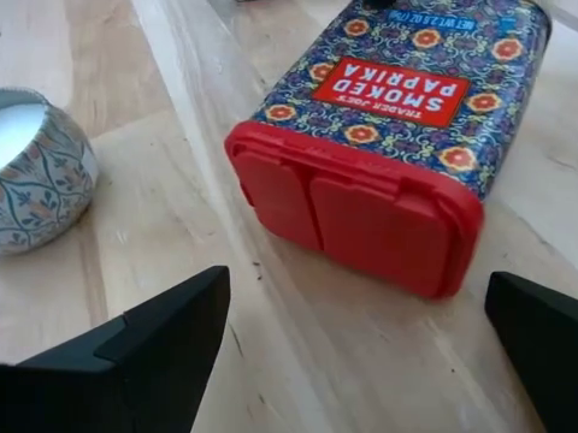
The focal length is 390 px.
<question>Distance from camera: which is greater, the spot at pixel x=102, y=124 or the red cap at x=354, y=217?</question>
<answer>That would be the spot at pixel x=102, y=124.</answer>
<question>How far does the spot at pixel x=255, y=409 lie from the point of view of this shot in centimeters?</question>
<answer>Roughly 10.4cm.</answer>
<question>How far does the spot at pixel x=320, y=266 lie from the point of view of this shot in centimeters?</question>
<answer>I'd say 12.4cm.</answer>
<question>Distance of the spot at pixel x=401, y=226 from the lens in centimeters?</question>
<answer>Close to 8.6cm.</answer>
